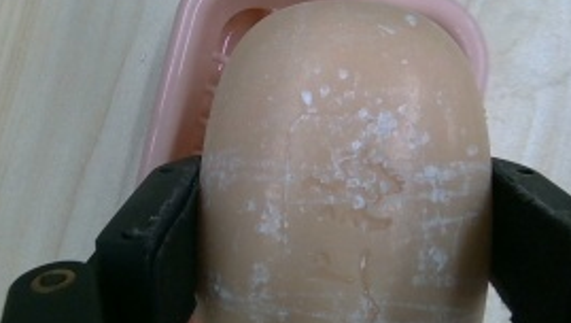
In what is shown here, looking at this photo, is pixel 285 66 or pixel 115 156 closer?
pixel 285 66

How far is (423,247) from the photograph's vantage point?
0.247 ft

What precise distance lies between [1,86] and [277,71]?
0.13 m

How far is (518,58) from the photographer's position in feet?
0.49

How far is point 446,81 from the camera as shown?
0.264 ft

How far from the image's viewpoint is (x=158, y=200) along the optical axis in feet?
0.26

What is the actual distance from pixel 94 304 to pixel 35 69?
12.6 centimetres

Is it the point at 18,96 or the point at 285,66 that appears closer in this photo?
the point at 285,66

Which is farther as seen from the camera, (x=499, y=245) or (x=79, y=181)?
(x=79, y=181)

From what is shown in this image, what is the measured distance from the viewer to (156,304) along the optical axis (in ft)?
0.22

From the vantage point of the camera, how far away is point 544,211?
0.238ft

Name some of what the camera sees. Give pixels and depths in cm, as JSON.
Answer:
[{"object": "tan soap bar", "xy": [349, 202], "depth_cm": 7.4}]

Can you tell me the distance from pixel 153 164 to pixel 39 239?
60 mm

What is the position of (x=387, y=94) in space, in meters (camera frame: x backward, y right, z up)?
(-0.076, 0.017, 0.011)

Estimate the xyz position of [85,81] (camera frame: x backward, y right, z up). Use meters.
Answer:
(-0.158, -0.068, 0.027)

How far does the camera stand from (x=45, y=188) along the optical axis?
0.519ft

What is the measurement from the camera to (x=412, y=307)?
0.245ft

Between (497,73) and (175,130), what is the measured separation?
0.10 meters
